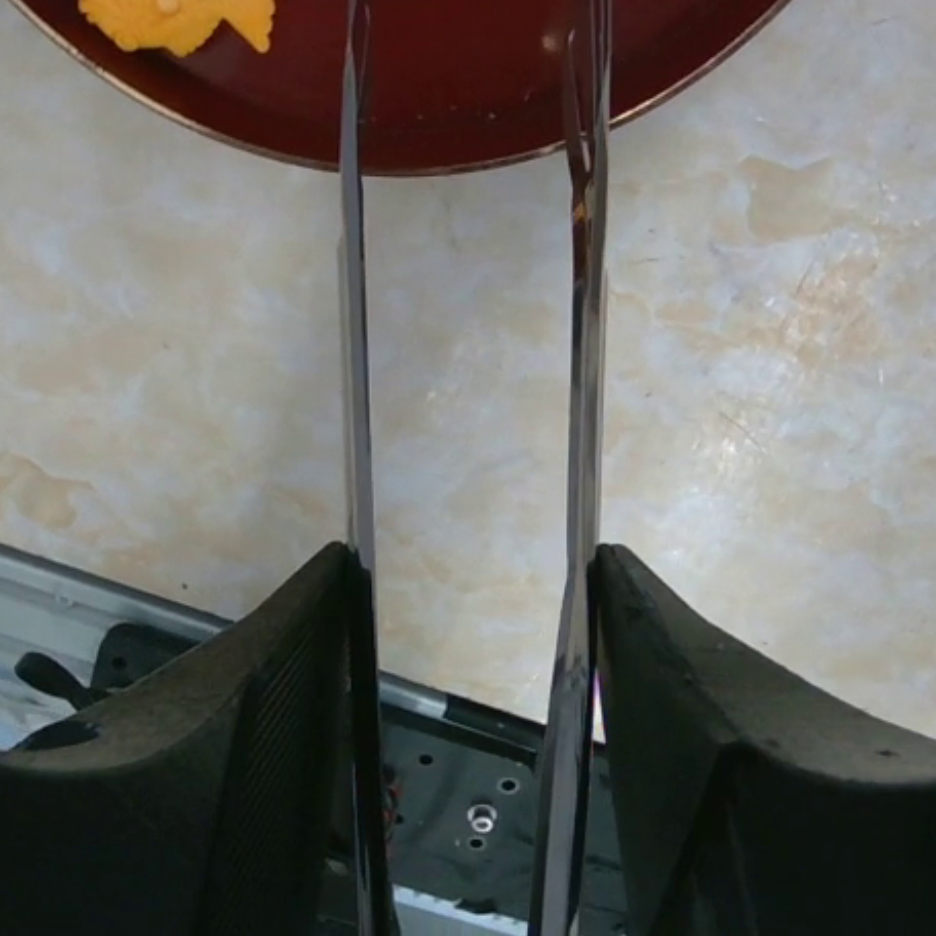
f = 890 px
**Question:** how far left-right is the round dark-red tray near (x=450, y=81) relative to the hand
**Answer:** left 0.8 cm

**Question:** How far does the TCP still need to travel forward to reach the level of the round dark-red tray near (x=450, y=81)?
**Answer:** 18.8 cm

